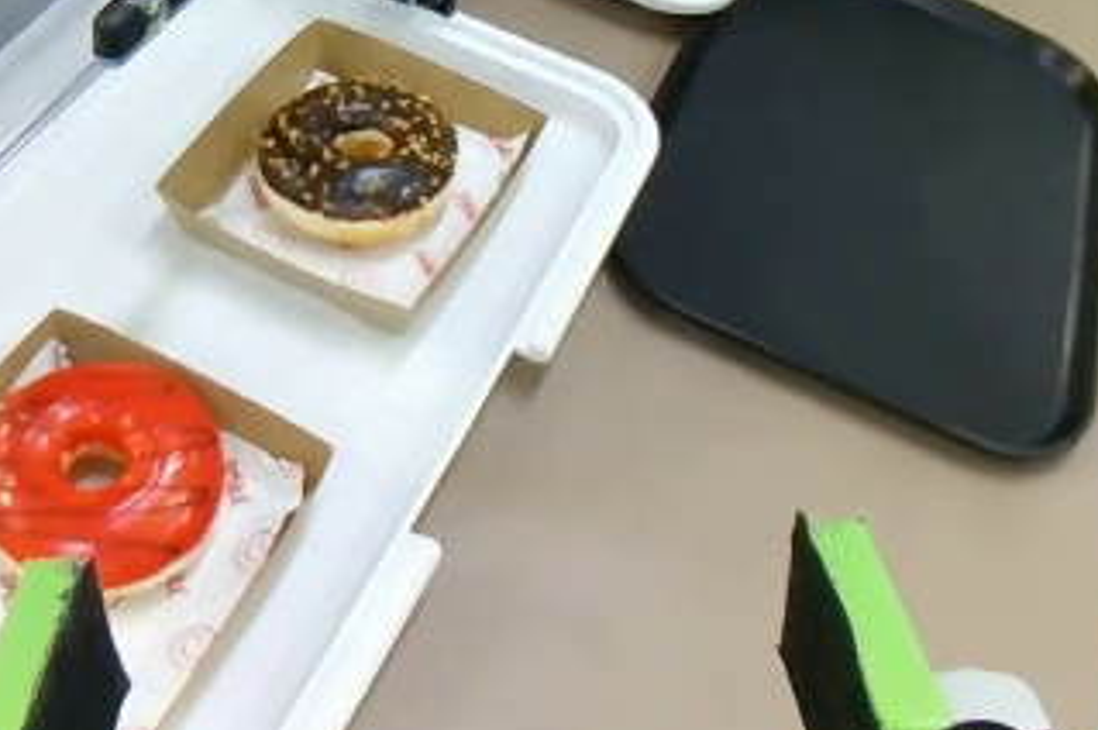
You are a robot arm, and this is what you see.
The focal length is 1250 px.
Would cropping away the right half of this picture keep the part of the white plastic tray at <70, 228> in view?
Yes
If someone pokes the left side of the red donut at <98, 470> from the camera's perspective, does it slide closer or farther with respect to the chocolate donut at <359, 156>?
Closer
